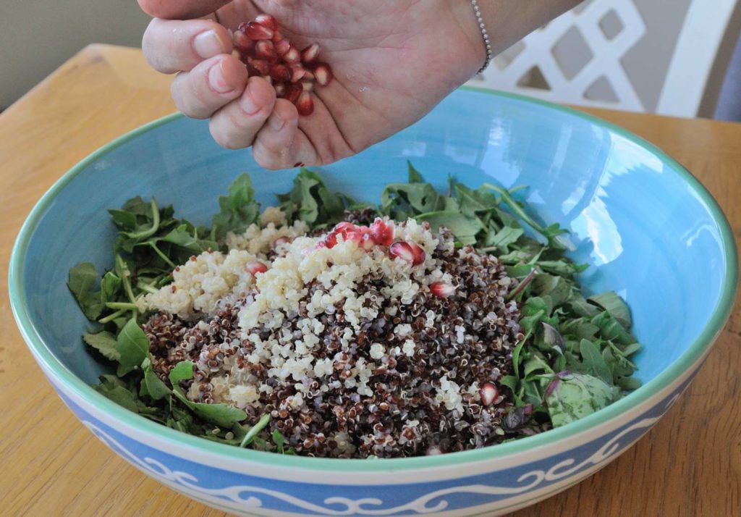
What would the cooked quinoa pile measure tip to tip in centimeters? I'd say 16 cm.
What's the range from the camera to the arugula leaf at (200,407) in centimeters? I'd say 46 cm.
